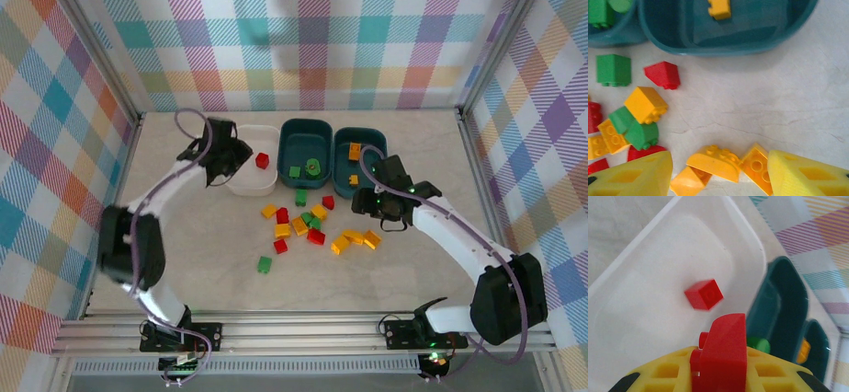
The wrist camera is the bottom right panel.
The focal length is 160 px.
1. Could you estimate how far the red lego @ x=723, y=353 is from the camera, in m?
0.067 m
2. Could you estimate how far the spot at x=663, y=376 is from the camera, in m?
0.071 m
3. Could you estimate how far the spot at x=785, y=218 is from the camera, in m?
0.360 m
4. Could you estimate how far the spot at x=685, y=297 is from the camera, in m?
0.234 m
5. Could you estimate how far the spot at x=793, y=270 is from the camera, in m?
0.300 m
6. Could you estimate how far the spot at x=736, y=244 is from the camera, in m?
0.261 m
